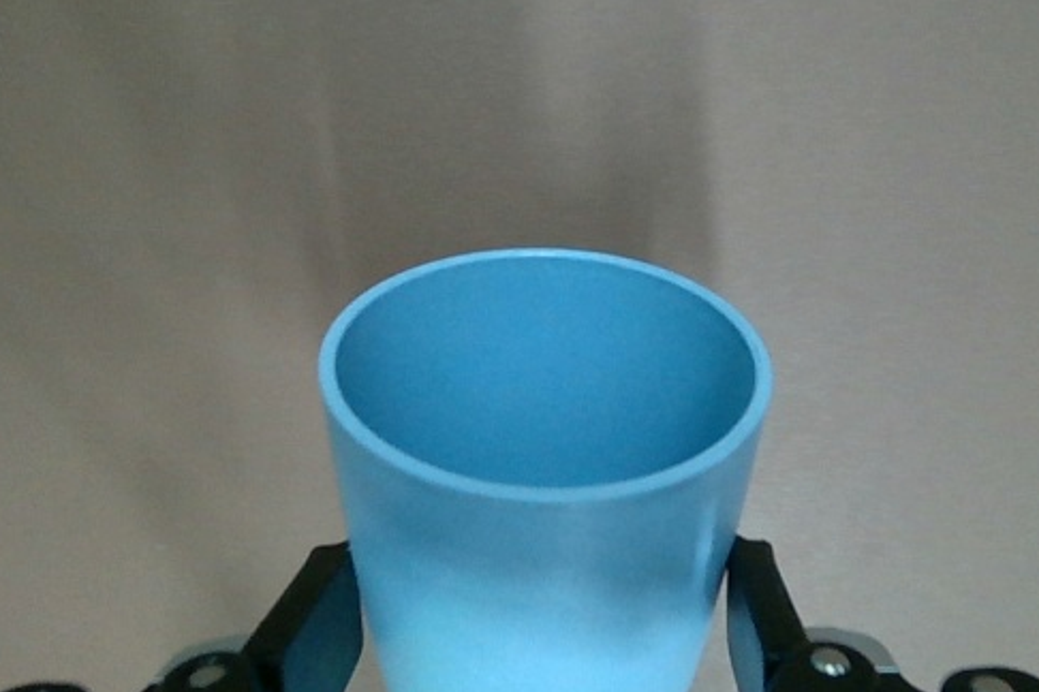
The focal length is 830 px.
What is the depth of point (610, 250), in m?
0.207
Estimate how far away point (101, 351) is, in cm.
21.1
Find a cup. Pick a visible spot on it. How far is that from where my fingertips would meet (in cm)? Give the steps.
Where the fingertips would meet: pixel (543, 573), depth ≈ 16.4 cm
Cup: pixel (546, 409), depth ≈ 18.8 cm
Ahead = object depth - fingertip depth = 18.8 - 16.4 = 2.4 cm
Right of the fingertips ≈ -0.1 cm
Down from the fingertips ≈ -2.9 cm
Total distance = √(ahead² + right² + down²) = √(2.4² + (-0.1)² + (-2.9)²) = 3.8 cm
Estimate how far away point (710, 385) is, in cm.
16.6
